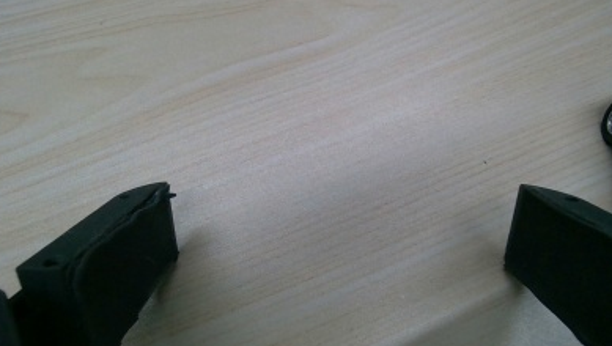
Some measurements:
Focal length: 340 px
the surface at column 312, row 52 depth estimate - 13.3 centimeters
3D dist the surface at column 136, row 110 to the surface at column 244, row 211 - 5.6 centimeters
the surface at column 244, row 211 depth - 10.6 centimeters
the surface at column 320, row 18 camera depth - 14.2 centimeters
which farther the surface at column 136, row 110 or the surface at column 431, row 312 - the surface at column 136, row 110
